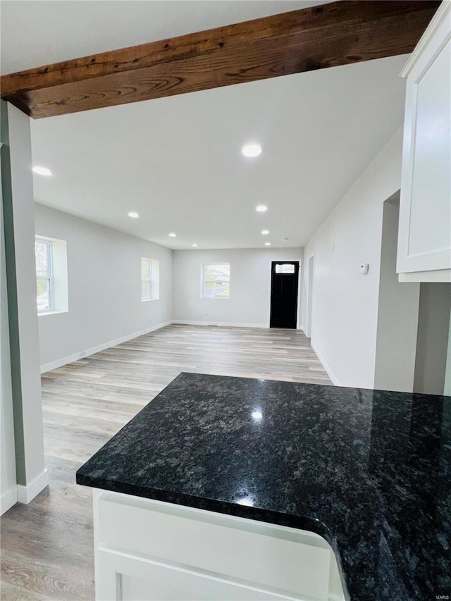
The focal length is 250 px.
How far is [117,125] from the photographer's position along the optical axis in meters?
1.75

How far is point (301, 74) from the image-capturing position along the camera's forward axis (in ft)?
4.28

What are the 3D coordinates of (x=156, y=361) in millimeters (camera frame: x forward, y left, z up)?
(4426, 1216, -1072)

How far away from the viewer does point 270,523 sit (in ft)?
1.89

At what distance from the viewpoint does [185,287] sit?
26.8 ft

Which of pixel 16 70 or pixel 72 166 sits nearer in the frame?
pixel 16 70

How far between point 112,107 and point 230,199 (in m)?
1.84

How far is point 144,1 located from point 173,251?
730 cm

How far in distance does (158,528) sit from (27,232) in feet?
5.60

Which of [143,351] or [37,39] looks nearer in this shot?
[37,39]

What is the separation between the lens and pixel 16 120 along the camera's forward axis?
4.79 feet

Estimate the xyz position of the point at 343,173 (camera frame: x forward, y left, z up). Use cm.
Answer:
(249, -117, 126)

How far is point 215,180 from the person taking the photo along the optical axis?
2.64 meters

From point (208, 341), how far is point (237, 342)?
0.70 metres

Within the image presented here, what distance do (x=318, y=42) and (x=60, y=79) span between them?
4.18 feet

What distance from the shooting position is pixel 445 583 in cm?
41

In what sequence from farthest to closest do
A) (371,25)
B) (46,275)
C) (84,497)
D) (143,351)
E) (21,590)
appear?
(143,351) > (46,275) > (84,497) > (21,590) > (371,25)

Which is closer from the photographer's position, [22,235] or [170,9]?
[170,9]

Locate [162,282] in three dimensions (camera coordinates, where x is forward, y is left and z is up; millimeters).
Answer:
(7520, 1896, 530)

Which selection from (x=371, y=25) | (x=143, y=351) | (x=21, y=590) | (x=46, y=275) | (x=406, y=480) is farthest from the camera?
(x=143, y=351)

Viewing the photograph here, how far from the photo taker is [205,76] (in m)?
1.20

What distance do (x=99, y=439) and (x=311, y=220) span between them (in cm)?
421

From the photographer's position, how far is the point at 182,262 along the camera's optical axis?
26.7 ft
